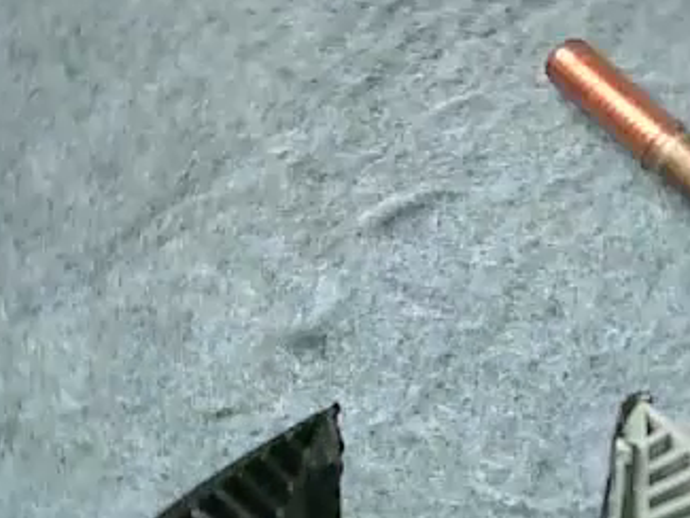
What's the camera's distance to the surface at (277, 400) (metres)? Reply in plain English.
Roughly 0.212 meters.
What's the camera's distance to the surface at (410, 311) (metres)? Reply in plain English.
Roughly 0.195 meters.
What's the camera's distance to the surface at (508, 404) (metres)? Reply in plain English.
Roughly 0.186 meters.
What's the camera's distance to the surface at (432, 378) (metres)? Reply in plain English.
Roughly 0.194 meters.
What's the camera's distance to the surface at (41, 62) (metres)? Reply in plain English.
Roughly 0.239 meters.
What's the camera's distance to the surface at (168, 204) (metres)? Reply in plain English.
Roughly 0.223 meters.
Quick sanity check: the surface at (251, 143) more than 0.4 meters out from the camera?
no
